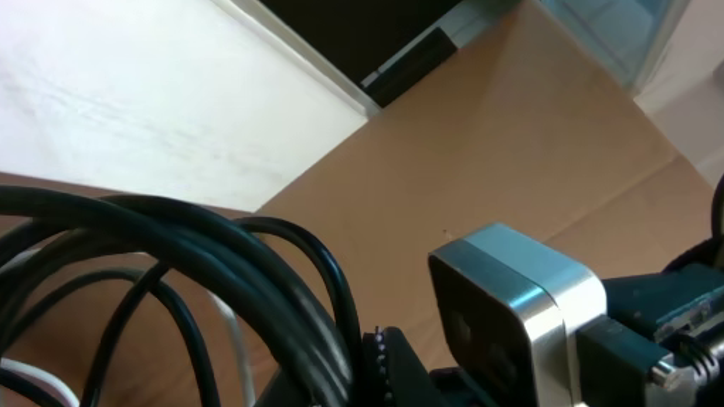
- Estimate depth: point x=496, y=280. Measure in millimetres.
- Around 116mm.
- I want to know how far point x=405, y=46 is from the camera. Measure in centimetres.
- Looks like 97.1cm.
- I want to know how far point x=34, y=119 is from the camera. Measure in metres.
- 0.542m.
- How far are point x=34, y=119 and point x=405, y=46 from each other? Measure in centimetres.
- They're about 69.1cm apart.
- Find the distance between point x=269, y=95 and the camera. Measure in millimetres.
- I'd estimate 746mm.
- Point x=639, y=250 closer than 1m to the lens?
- Yes
